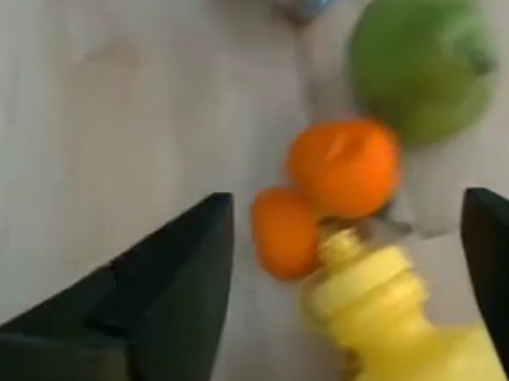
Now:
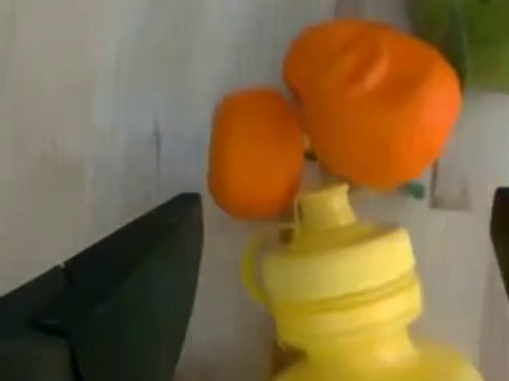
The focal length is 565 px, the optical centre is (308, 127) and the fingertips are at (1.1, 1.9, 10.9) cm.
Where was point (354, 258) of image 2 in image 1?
[367, 266]
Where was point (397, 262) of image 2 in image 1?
[397, 262]
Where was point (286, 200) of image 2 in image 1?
[313, 253]
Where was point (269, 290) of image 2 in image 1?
[317, 313]
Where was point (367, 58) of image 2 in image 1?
[331, 138]
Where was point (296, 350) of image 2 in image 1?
[350, 353]
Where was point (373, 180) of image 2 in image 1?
[359, 215]
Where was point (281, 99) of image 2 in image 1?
[291, 189]
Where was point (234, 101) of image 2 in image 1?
[260, 199]
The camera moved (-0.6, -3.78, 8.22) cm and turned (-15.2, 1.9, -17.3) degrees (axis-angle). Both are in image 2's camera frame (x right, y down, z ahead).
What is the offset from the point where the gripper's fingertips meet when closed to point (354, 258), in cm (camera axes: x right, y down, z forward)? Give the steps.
Match in image 1: (367, 266)
Lens distortion: small
With the camera's turn undone = (367, 266) rotated by (15.2, -1.9, 17.3) degrees = (326, 123)
Shift in y = 123 - 258 = -135 px
Pixels from centre = 123 - 127 = -4 px
Depth = (focal length × move down - pixels from centre × move ahead) / shift = (565 × (-3.78) - (-4) × 8.22) / (-135) = (-2135.7 - (-32.88)) / (-135) = -2102.82 / (-135) = 15.6 cm
Right of the camera = (x - centre x) × depth / focal length = (354 - 308) × 15.6 / 565 = 1.3 cm
Down from the camera = (y - centre y) × depth / focal length = (258 - 127) × 15.6 / 565 = 3.6 cm
From the fingertips = (right, down, depth) - fingertips = (1.3, 3.6, 15.6) - (1.1, 1.9, 10.9) = (0.2, 1.7, 4.7) cm
If I closed now, would that point be between the fingertips? no
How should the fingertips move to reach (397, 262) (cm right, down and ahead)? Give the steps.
Match in image 1: (397, 262)
Lens distortion: small
With the camera's turn undone = (397, 262) rotated by (15.2, -1.9, 17.3) degrees = (355, 128)
Shift in y = 128 - 262 = -134 px
Pixels from centre = 128 - 127 = 1 px
Depth = (focal length × move down - pixels from centre × move ahead) / shift = (565 × (-3.78) - 1 × 8.22) / (-134) = (-2135.7 - 8.22) / (-134) = -2143.92 / (-134) = 16.0 cm
Right of the camera = (x - centre x) × depth / focal length = (397 - 308) × 16.0 / 565 = 2.5 cm
Down from the camera = (y - centre y) × depth / focal length = (262 - 127) × 16.0 / 565 = 3.8 cm
From the fingertips = (right, down, depth) - fingertips = (2.5, 3.8, 16.0) - (1.1, 1.9, 10.9) = (1.4, 1.9, 5.1) cm
If I closed now, would that point be between the fingertips? no
